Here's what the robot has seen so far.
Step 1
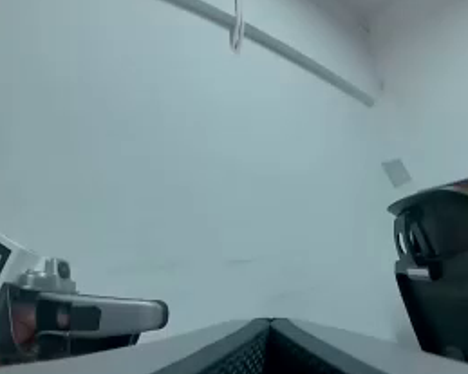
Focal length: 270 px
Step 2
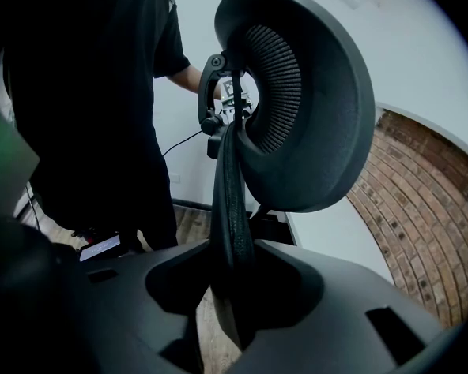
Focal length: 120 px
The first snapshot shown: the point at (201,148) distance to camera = 1044 mm
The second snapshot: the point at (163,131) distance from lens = 734 mm
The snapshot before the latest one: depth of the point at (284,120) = 1343 mm
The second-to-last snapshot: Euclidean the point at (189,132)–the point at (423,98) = 1824 mm
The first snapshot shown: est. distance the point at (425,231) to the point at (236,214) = 672 mm
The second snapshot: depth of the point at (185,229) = 1045 mm
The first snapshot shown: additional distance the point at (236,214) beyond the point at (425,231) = 519 mm
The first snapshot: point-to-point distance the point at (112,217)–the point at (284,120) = 922 mm
